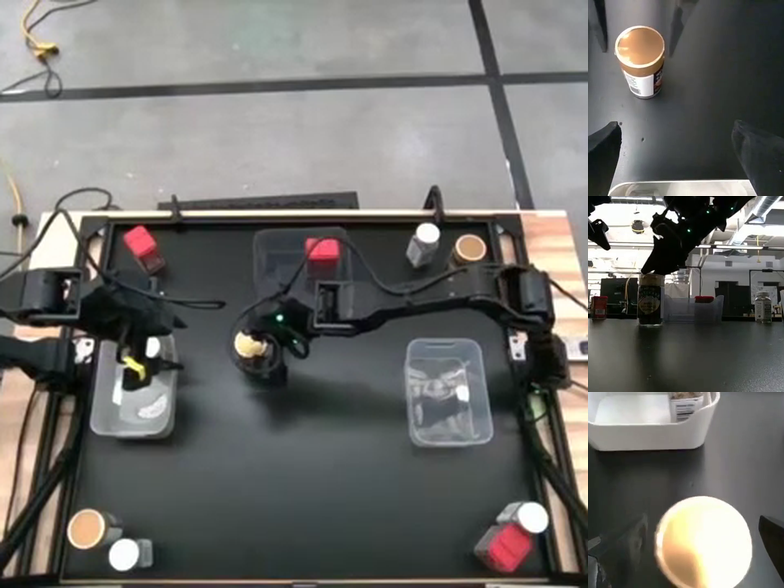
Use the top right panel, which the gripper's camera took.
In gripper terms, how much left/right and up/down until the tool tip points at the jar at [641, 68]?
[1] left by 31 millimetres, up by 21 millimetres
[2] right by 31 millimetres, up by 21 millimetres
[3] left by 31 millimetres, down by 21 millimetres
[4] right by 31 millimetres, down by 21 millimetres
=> 1
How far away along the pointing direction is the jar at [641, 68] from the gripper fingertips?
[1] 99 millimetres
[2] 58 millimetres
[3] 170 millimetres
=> 1
